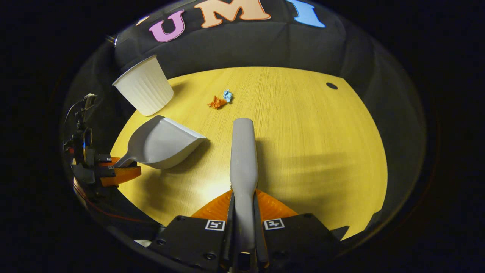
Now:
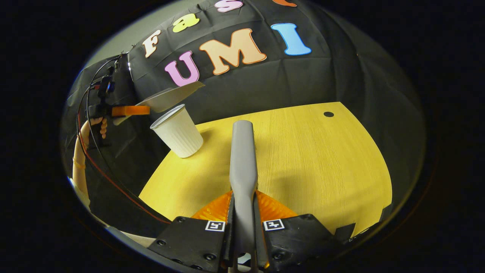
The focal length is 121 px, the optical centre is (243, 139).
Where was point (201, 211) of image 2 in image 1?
on the gripper
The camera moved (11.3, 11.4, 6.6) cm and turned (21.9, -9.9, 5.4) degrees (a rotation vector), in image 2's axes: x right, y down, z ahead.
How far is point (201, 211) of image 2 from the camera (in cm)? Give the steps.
In image 1: it moves with the camera, so can't triangulate
Depth by eye: about 8.9 cm
